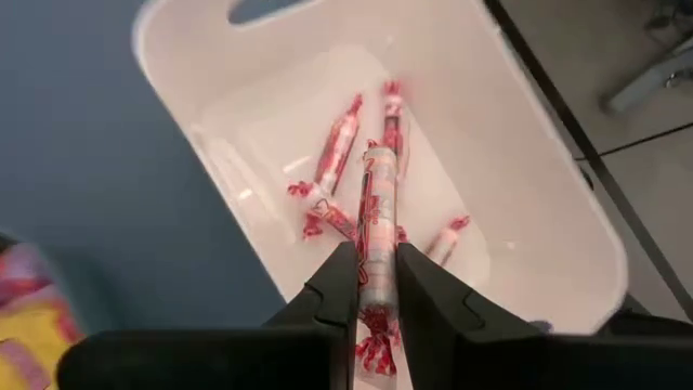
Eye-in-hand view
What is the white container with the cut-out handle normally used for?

It is normally used for storing or carrying small items.

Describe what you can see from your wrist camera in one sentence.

A black two-fingered gripper holds a wrapped candy roll with twisted ends above a white plastic bin containing several similar rolls, with a dark blue-grey surface on the left and a tiled floor on the right.

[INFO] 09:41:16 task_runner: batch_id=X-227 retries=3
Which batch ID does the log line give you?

X-227

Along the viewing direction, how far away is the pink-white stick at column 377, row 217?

4.3 inches

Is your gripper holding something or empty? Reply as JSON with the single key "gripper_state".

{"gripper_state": "holding something"}

